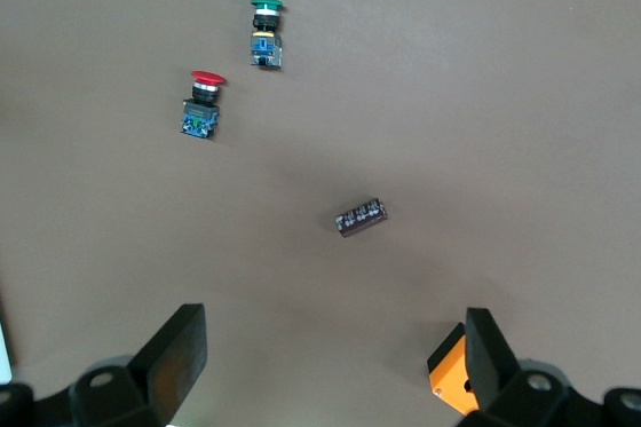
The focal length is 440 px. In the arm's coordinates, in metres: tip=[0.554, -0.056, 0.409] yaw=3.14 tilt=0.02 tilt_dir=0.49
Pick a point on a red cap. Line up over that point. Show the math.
Red cap: pixel (207, 78)
Spot straight below the gripper: (363, 163)
Gap right in the picture ≈ -0.184 m
Gap up in the picture ≈ 0.110 m
Picture right, in the arm's axes = (cos(yaw), sin(yaw)) = (cos(3.14), sin(3.14)) = (-1.000, 0.002)
Picture up, in the arm's axes = (-sin(yaw), cos(yaw)) = (-0.002, -1.000)
Move = gap right * picture right + gap up * picture up = -0.184 * (-1.000, 0.002) + 0.110 * (-0.002, -1.000) = (0.184, -0.110) m
New position = tip + move = (0.554, -0.056) + (0.184, -0.110) = (0.738, -0.166) m
Distance to move = sqrt(0.184^2 + (-0.110)^2) = 0.214 m
Lined up already (within 0.02 m)? 0.214 >= 0.02, so no
